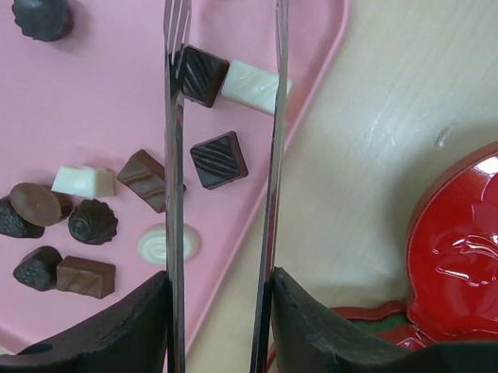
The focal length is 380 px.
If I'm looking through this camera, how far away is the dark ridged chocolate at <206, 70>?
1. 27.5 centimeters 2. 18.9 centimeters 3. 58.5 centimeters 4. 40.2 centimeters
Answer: 2. 18.9 centimeters
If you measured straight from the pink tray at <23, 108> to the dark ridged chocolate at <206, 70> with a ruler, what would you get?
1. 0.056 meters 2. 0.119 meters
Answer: 2. 0.119 meters
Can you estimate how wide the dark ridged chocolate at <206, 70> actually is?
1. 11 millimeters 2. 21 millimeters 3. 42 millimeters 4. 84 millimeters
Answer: 2. 21 millimeters
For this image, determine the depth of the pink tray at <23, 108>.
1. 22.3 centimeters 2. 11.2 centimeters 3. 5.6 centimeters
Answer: 1. 22.3 centimeters
